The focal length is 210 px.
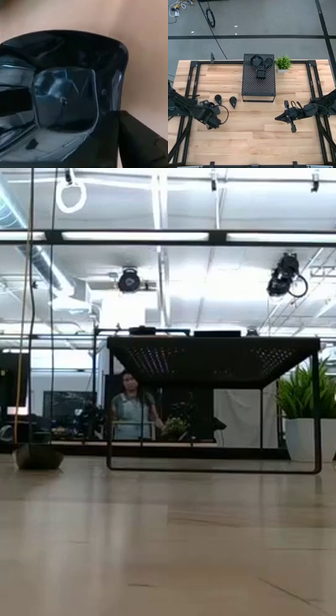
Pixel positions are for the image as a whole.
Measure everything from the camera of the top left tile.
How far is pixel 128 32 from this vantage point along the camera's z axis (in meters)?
0.112

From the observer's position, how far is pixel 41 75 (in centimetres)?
12.1

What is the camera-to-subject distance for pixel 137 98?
0.391ft

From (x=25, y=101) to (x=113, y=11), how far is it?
0.073 meters

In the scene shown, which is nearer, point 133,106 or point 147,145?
point 147,145

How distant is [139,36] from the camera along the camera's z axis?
0.110 metres

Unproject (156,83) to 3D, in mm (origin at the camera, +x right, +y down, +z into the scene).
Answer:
(41, -1, 113)

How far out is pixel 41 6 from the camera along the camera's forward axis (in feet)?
0.414

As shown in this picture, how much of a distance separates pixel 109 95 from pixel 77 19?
1.89 inches

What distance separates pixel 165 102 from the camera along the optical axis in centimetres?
11.4

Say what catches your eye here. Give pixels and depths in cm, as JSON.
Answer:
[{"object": "squarish mini plate", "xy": [53, 93], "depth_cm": 12.1}]

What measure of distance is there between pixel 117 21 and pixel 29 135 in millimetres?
85

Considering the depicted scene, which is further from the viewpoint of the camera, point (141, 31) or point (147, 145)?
point (141, 31)

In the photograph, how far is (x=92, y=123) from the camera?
117mm

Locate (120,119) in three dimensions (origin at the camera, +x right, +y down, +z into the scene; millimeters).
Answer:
(17, 16, 92)

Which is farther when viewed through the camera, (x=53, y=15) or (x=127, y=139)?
(x=53, y=15)

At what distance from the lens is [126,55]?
0.112 m

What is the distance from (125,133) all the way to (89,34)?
55 millimetres
